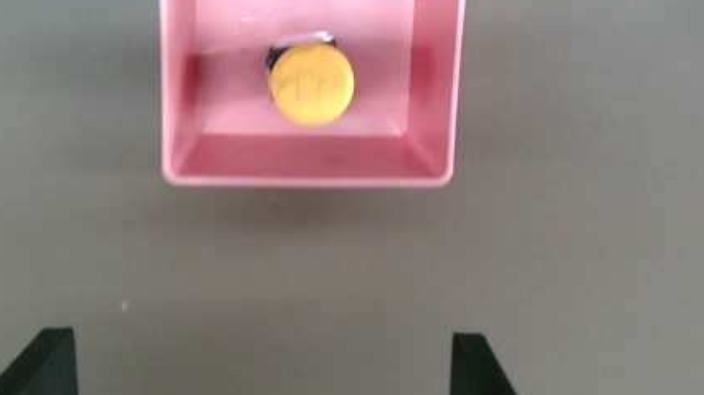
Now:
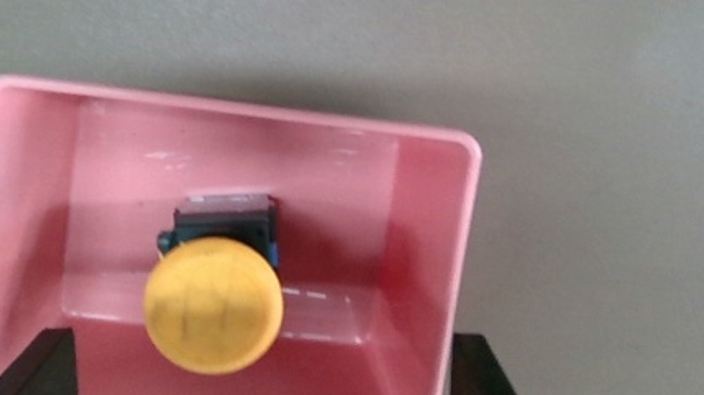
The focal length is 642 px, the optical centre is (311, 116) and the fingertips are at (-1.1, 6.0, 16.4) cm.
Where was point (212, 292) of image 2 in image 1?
[312, 73]
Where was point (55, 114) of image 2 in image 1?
out of view
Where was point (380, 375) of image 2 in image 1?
[415, 146]
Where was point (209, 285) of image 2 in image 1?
[309, 69]
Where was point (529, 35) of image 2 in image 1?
out of view
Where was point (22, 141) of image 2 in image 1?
[178, 3]
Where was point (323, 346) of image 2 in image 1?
[374, 137]
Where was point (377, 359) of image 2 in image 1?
[412, 139]
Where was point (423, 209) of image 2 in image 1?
[433, 22]
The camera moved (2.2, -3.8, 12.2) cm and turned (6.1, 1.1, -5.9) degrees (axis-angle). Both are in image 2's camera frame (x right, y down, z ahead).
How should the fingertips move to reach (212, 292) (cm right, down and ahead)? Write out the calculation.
Same point in image 1: (312, 73)
Lens distortion: small
Corrected for the turn = (312, 73) rotated by (-6.1, -1.1, 5.9) degrees = (301, 141)
Disparity in y = 141 - 292 = -151 px
Pixels from centre = 141 - 116 = 25 px
Depth = (focal length × move down - pixels from centre × move ahead) / disparity = (642 × (-3.8) - 25 × 12.2) / (-151) = (-2439.6 - 305) / (-151) = -2744.6 / (-151) = 18.2 cm
Right of the camera = (x - centre x) × depth / focal length = (212 - 311) × 18.2 / 642 = -2.8 cm
Down from the camera = (y - centre y) × depth / focal length = (292 - 116) × 18.2 / 642 = 5.0 cm
From the fingertips = (right, down, depth) - fingertips = (-2.8, 5.0, 18.2) - (-1.1, 6.0, 16.4) = (-1.7, -1.0, 1.8) cm
Would the fingertips close on that exact spot? no
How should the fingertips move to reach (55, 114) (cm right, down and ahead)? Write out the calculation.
Same point in image 1: out of view, so can't triangulate
Estimated depth ≈ 22.2 cm
Right of the camera = (x - centre x) × depth / focal length = (55 - 311) × 22.2 / 642 = -8.9 cm
Down from the camera = (y - centre y) × depth / focal length = (114 - 116) × 22.2 / 642 = -0.1 cm
From the fingertips = (right, down, depth) - fingertips = (-8.9, -0.1, 22.2) - (-1.1, 6.0, 16.4) = (-7.8, -6.1, 5.8) cm
Would the fingertips close on that exact spot? no
